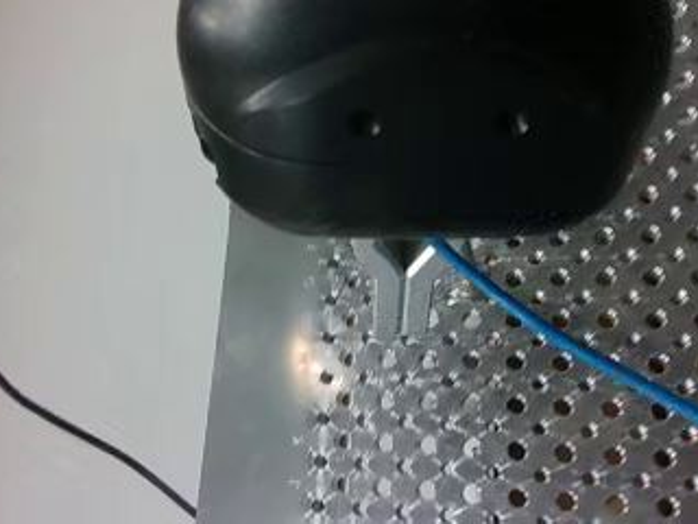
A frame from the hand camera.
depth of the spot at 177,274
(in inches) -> 14.8 in
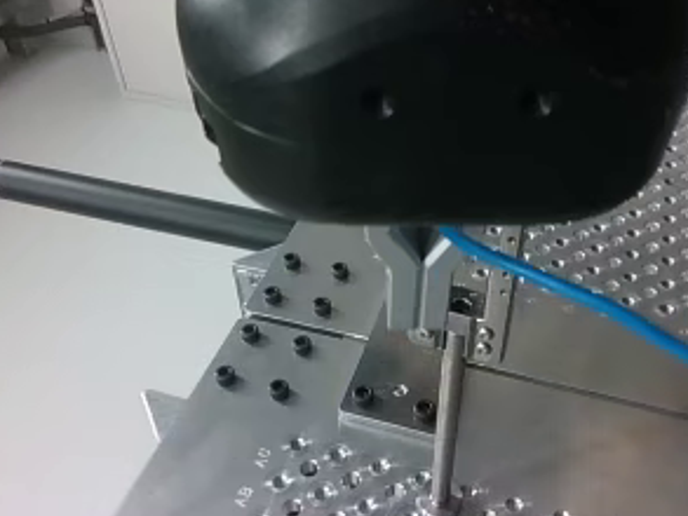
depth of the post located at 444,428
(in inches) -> 10.6 in
